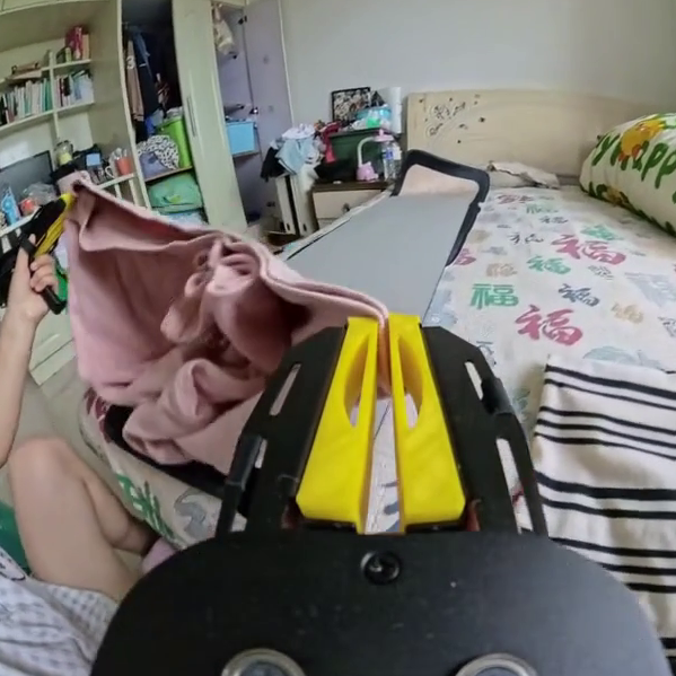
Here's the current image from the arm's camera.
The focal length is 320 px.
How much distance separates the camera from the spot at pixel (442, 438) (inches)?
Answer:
2.8 inches
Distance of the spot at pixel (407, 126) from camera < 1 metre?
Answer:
No
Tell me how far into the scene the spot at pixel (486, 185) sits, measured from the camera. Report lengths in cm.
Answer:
141.8 centimetres
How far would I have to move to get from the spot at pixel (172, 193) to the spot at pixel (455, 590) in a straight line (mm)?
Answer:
2621 millimetres
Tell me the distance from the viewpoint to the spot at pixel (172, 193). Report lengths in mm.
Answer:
2066 millimetres
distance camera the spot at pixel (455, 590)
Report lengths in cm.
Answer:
4.0 centimetres
